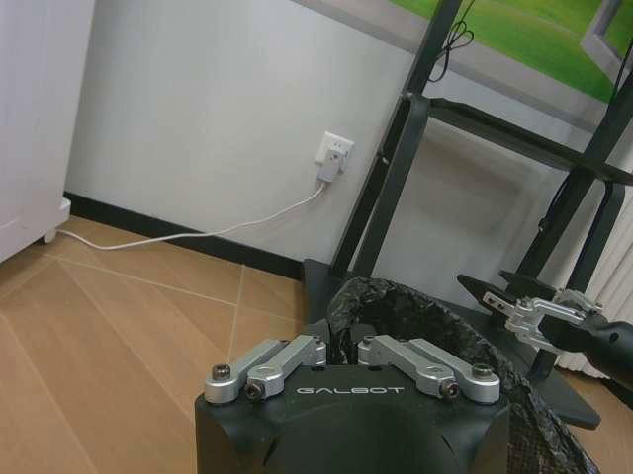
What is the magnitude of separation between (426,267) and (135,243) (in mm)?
839

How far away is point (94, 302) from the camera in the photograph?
0.75 meters

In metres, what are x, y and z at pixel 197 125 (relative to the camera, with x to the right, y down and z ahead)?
(-0.307, -0.298, 0.998)

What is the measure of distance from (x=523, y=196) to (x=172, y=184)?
39.85 inches

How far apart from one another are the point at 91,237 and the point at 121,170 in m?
0.19

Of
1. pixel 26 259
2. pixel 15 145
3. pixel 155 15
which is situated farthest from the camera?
pixel 155 15

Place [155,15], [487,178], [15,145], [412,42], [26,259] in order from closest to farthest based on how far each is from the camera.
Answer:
[15,145]
[26,259]
[155,15]
[412,42]
[487,178]

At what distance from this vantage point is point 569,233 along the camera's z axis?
1.11 meters

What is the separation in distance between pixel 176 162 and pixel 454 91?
2.492 feet

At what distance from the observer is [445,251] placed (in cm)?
119.9

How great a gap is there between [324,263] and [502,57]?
0.73 metres

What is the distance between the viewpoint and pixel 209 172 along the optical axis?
1.04 metres

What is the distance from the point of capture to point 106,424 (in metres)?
0.53

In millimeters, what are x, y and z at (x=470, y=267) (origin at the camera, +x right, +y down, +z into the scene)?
(484, 81, 1225)

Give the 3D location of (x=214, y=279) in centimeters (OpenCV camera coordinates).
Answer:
(-26.3, 9.8, 99.9)

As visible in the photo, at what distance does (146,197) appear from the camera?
3.443ft

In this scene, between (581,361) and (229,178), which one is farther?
(581,361)

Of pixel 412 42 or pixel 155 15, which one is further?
pixel 412 42

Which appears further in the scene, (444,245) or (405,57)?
(444,245)

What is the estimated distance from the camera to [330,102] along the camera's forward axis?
39.75 inches

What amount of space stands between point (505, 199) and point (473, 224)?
11.8 cm

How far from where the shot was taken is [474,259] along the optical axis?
121.8cm

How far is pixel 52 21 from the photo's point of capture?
60.0 cm
